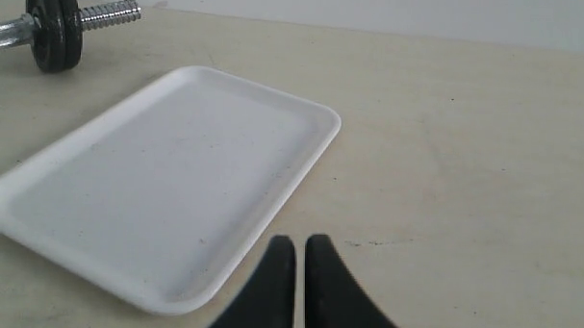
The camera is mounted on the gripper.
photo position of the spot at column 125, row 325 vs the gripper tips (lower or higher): lower
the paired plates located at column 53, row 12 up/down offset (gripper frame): 2.7 cm up
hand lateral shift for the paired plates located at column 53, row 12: 23.3 cm left
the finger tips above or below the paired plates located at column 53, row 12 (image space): below
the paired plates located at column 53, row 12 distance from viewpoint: 45.1 cm
